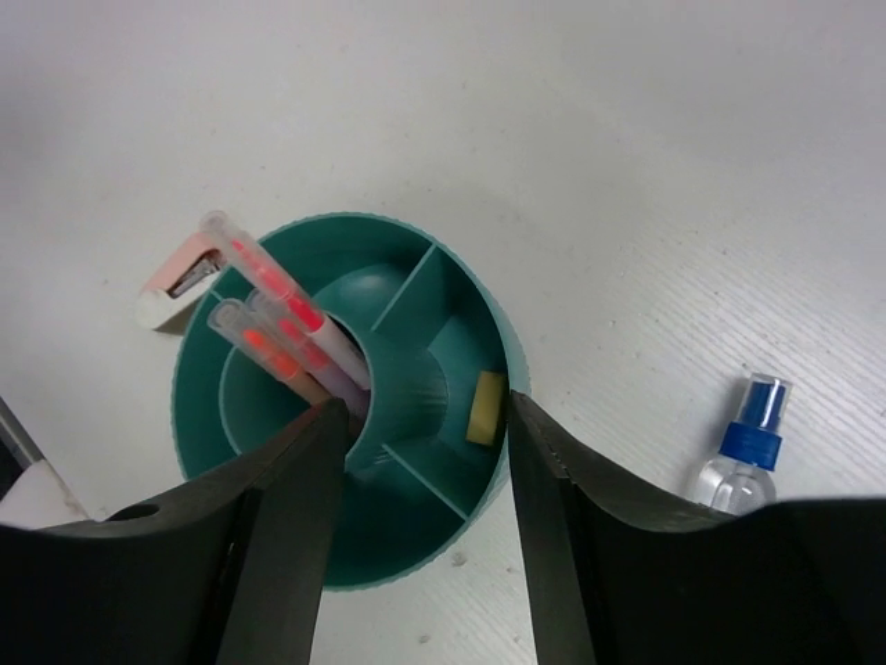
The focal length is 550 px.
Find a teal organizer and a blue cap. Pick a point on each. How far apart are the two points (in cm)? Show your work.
Teal organizer: pixel (429, 329), depth ≈ 25.9 cm
Blue cap: pixel (752, 442), depth ≈ 23.5 cm
Offset across the image ≈ 14.9 cm
Depth offset = 25.9 - 23.5 = 2.4 cm
Total distance = sqrt(offset across the image^2 + depth offset^2) = sqrt(14.9^2 + 2.4^2) = 15.1 cm
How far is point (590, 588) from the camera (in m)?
0.06
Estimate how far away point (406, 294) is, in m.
0.21
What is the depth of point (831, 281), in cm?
25.7
